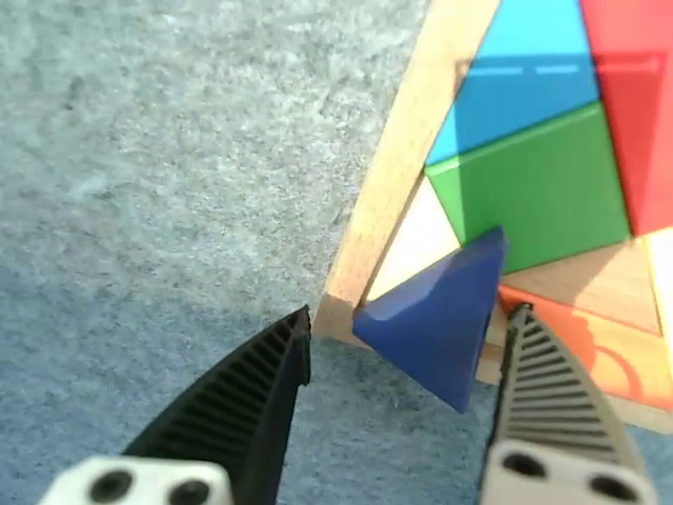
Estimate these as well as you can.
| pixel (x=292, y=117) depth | 108 mm |
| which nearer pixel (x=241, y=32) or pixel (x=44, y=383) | Pixel (x=241, y=32) |
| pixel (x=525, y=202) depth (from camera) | 103 mm |
